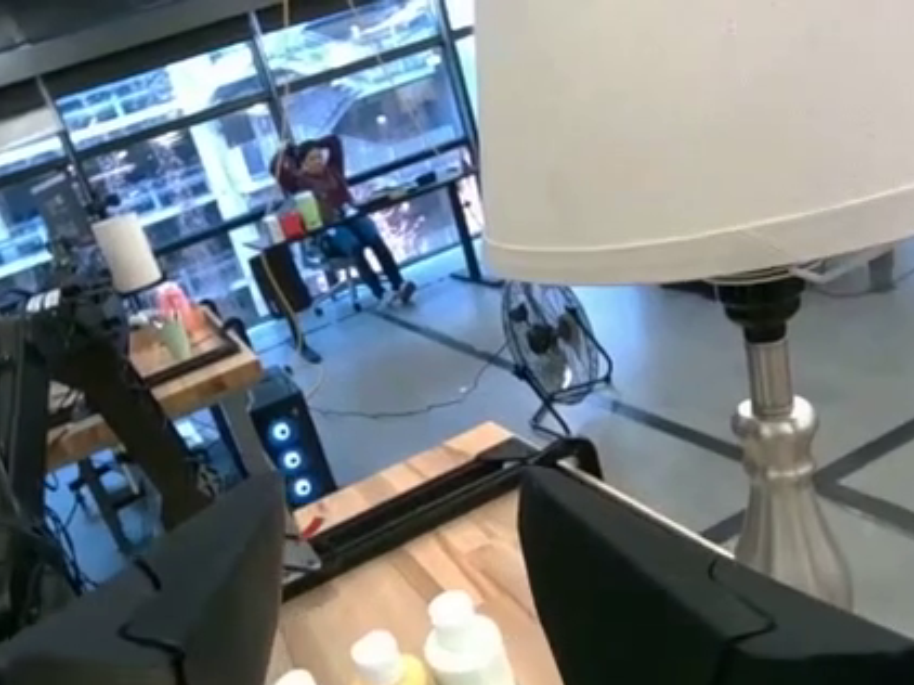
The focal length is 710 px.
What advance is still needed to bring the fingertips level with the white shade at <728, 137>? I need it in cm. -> 14.3 cm from the fingertips.
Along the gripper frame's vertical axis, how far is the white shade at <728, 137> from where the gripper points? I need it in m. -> The up/down move of the end effector in its own frame that lines it up with the white shade at <728, 137> is 0.051 m up.
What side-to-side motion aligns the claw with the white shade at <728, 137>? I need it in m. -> Roughly 0.110 m to the right for the white shade at <728, 137>.
